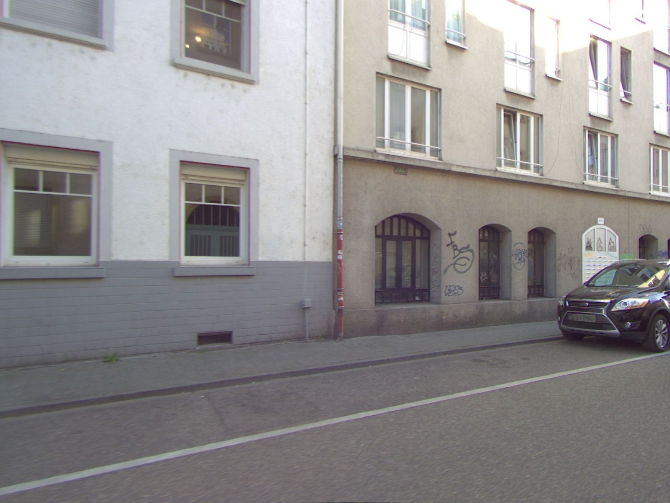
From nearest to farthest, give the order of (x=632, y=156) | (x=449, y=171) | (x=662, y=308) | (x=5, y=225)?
(x=5, y=225) → (x=662, y=308) → (x=449, y=171) → (x=632, y=156)

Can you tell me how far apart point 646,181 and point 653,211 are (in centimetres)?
99

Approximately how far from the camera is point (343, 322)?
7930 millimetres

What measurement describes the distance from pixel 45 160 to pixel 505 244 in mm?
9359

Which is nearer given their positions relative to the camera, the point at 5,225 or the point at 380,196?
the point at 5,225

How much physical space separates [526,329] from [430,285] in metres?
2.33

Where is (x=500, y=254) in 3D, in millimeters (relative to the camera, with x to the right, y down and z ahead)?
(4189, 69, 10223)

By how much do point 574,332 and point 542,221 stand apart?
316 cm

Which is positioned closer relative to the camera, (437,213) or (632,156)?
(437,213)

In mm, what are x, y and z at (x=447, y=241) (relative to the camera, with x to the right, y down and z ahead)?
(2547, -215, 9164)

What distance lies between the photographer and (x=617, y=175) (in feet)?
39.6

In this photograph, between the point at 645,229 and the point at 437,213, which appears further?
the point at 645,229

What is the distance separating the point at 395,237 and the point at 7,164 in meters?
6.65

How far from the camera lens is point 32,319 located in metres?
5.75

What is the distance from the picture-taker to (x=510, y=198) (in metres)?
10.1

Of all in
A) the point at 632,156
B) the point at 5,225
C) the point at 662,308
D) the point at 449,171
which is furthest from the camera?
the point at 632,156

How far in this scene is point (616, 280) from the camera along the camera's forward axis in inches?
365

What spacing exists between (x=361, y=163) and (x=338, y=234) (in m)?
1.48

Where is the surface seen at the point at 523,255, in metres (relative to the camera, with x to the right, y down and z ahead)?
(4.79, 0.09, 10.21)

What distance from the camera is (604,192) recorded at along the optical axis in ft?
38.5

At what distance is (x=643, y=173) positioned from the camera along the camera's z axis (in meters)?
12.8

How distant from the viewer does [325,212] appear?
784cm

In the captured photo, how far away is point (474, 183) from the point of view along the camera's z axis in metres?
9.55
